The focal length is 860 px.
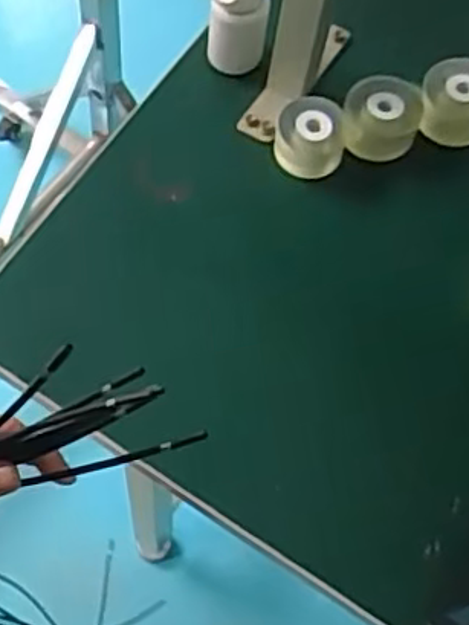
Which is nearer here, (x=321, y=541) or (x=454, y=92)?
(x=321, y=541)

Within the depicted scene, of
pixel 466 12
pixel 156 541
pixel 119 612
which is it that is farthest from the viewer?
pixel 156 541

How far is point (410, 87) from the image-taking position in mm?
668

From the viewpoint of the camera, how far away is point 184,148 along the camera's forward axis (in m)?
0.652

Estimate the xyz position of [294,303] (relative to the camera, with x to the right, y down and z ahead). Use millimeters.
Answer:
(41, -6, 618)

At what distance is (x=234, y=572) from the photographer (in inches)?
48.16

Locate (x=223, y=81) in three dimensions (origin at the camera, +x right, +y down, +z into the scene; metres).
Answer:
(-0.010, -0.179, 0.688)

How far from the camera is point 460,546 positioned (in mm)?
535

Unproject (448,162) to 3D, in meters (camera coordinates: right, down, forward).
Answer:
(0.158, -0.111, 0.677)

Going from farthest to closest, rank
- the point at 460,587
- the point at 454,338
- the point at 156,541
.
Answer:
the point at 156,541 > the point at 454,338 > the point at 460,587

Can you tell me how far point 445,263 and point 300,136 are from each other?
0.137m

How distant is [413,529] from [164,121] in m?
0.347

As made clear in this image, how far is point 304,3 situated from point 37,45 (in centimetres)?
130.5

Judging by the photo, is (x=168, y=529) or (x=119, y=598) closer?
(x=119, y=598)

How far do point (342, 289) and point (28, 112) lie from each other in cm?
100.7

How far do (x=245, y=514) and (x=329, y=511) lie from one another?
0.176 ft

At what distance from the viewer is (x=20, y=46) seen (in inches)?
70.44

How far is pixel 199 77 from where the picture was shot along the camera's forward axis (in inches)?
27.03

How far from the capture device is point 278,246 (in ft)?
2.066

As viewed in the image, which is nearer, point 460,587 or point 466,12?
point 460,587

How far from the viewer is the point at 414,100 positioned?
66.3 cm

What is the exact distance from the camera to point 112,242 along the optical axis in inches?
23.97

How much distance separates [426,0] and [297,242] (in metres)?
0.292
